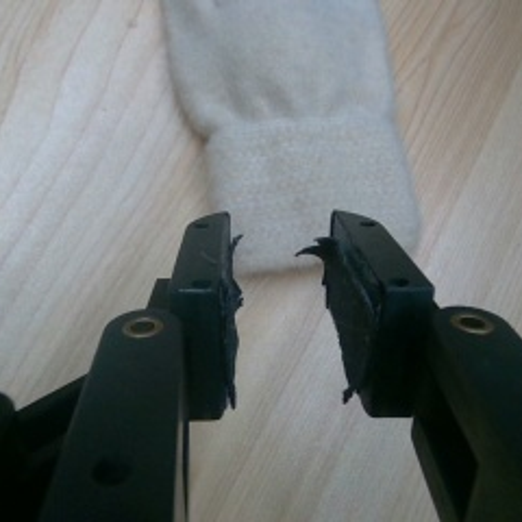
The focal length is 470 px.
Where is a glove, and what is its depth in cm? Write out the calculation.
Position in the image: (279, 70)
Opposite edges: (206, 140), (392, 104)
Apparent size = sqrt((392 - 206)**2 + (140 - 104)**2) = 189 px
Physical size ~ 7.3 cm
Distance = focal length * physical size / apparent size = 470 * 7.3 / 189 = 18.2 cm
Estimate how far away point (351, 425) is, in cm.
16.1
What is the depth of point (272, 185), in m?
0.16
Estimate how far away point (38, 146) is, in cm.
17.1
